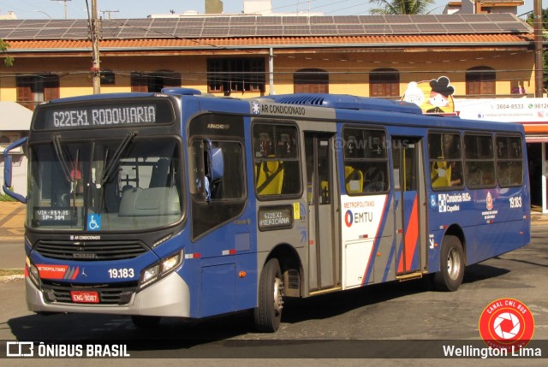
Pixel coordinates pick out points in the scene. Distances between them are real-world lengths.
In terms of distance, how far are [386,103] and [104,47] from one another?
24.5m

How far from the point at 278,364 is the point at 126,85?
2953 centimetres

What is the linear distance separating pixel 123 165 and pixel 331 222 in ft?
11.9

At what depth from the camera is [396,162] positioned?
12945mm

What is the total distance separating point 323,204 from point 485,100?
23471 mm

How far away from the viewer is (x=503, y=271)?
16406mm

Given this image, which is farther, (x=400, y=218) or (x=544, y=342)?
(x=400, y=218)

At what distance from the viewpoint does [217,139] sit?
30.9ft

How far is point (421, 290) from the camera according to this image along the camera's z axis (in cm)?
1427

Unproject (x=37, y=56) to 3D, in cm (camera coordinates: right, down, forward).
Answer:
(-1075, -579, 3572)

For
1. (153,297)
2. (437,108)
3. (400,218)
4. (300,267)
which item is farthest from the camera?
(437,108)

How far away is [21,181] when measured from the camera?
116ft

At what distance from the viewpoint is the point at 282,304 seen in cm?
1039

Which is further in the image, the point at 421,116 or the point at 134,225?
the point at 421,116

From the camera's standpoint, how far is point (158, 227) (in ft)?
28.3

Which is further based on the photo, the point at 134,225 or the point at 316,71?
the point at 316,71

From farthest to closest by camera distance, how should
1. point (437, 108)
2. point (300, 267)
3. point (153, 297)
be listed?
1. point (437, 108)
2. point (300, 267)
3. point (153, 297)

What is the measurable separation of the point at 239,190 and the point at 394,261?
3.97 m

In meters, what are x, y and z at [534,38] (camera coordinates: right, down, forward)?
(11.53, -6.40, 34.78)

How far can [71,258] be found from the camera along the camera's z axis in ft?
29.1

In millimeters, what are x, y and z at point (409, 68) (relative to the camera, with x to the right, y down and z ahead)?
(6307, -5332, 36562)

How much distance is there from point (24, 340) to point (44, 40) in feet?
93.7

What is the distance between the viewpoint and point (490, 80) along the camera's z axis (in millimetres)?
36469
